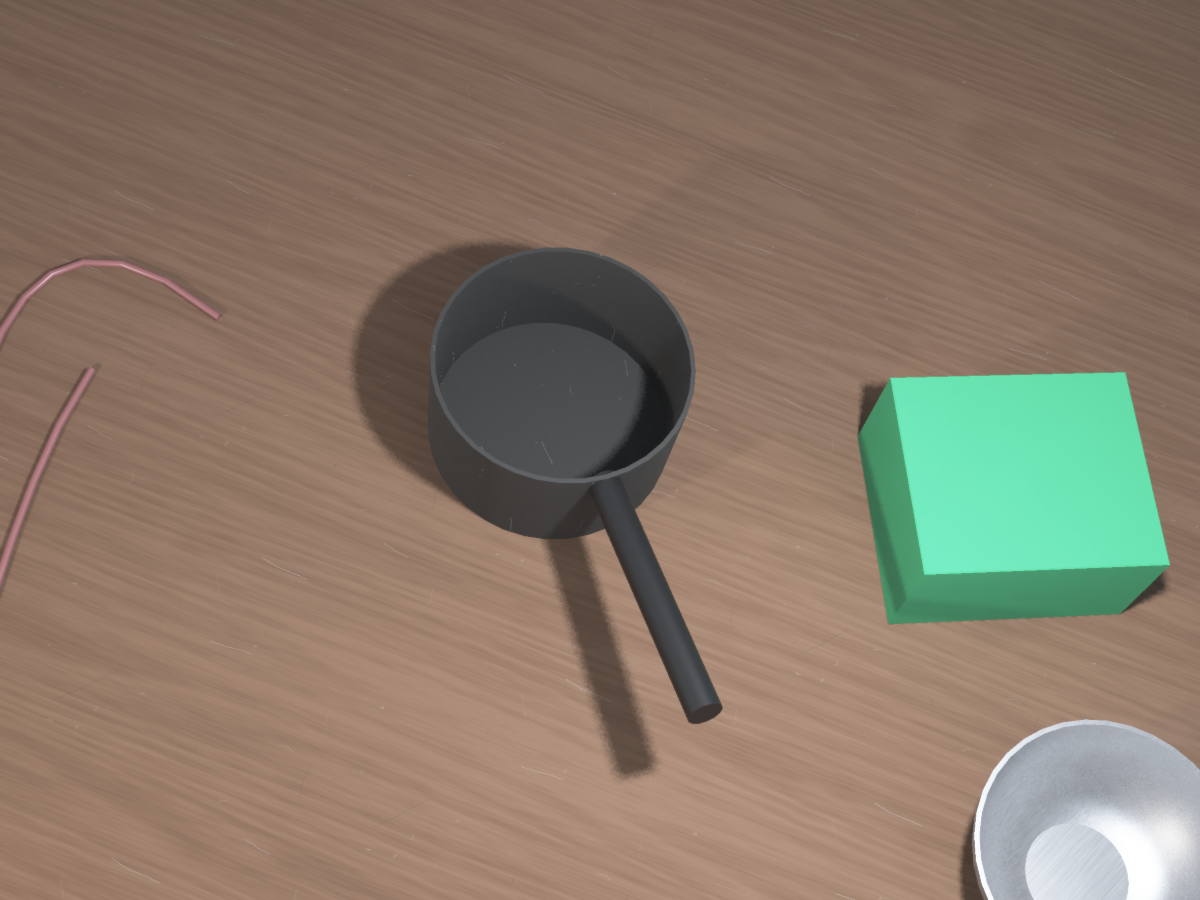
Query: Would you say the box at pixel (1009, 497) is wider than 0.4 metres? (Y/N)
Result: N
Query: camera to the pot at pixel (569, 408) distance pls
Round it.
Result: 1.3 metres
